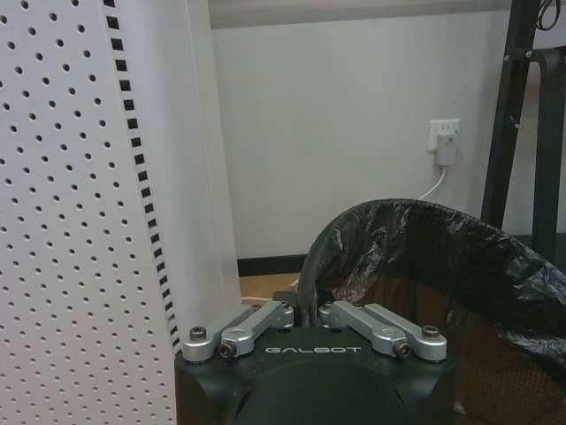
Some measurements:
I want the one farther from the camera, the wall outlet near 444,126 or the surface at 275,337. the wall outlet near 444,126
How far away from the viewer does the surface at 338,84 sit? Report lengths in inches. 35 in
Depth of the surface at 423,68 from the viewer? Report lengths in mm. 880 mm
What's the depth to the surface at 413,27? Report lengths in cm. 85 cm
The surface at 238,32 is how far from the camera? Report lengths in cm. 83 cm
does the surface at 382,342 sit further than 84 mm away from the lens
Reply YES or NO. YES
